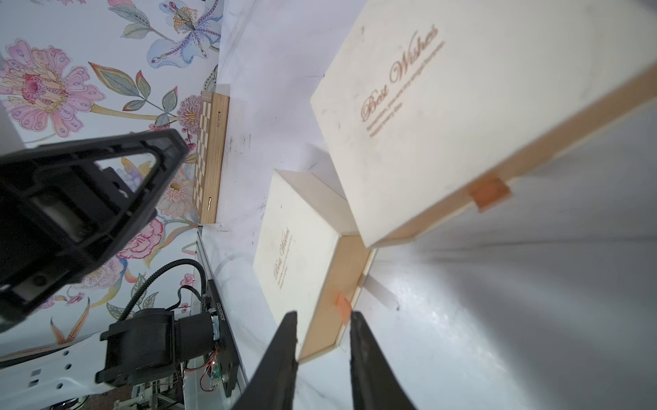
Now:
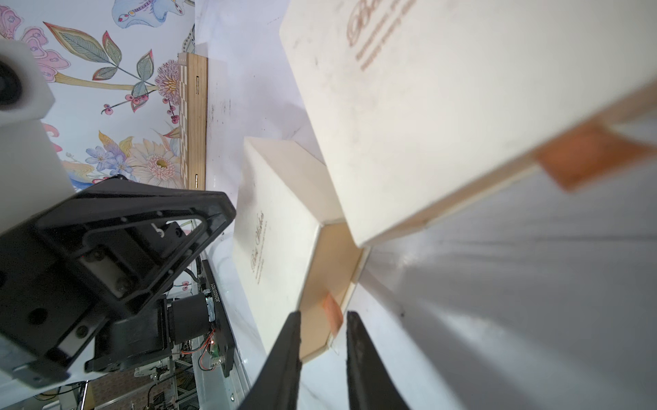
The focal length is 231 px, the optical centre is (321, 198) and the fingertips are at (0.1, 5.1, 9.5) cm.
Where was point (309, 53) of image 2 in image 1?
[333, 119]
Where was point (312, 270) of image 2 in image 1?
[330, 272]
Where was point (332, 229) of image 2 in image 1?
[348, 239]
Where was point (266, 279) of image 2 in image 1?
[288, 283]
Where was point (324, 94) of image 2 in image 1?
[344, 147]
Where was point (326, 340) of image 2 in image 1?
[335, 339]
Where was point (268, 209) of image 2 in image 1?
[293, 226]
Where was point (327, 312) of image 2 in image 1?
[340, 310]
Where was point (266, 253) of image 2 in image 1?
[290, 262]
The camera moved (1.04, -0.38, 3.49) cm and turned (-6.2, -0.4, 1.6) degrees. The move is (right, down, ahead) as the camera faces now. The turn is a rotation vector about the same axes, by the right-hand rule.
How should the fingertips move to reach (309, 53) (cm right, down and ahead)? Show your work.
Same point in image 1: (333, 119)
Lens distortion: small
With the camera's turn undone = (333, 119) rotated by (6.2, 0.4, -1.6) degrees = (333, 90)
Shift in y = 90 - 53 = 37 px
Pixels from centre = 90 - 198 = -108 px
Depth = (focal length * move down - pixels from centre * move ahead) / shift = (231 * (-0.38) - (-108) * 3.49) / 37 = (-87.78 - (-376.92)) / 37 = 289.14 / 37 = 7.8 cm
Right of the camera ~ -0.4 cm
Down from the camera ~ -4.6 cm
Offset = (right, down, depth) - fingertips = (-0.4, -4.6, 7.8) - (0.1, 5.1, 9.5) = (-0.5, -9.7, -1.7) cm
Would the fingertips close on that exact spot? no
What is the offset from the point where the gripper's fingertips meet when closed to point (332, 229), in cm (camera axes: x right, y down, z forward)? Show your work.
Same point in image 1: (348, 239)
Lens distortion: small
With the camera's turn undone = (348, 239) rotated by (6.2, 0.4, -1.6) degrees = (350, 213)
Shift in x = 350 - 332 = 18 px
Pixels from centre = 350 - 321 = 29 px
Depth = (focal length * move right - pixels from centre * move ahead) / shift = (231 * 1.04 - 29 * 3.49) / 18 = (240.24 - 101.21) / 18 = 139.03 / 18 = 7.7 cm
Right of the camera = (x - centre x) * depth / focal length = (332 - 321) * 7.7 / 231 = 0.4 cm
Down from the camera = (y - centre y) * depth / focal length = (229 - 198) * 7.7 / 231 = 1.0 cm
Offset = (right, down, depth) - fingertips = (0.4, 1.0, 7.7) - (0.1, 5.1, 9.5) = (0.3, -4.1, -1.8) cm
Would the fingertips close on that exact spot? no
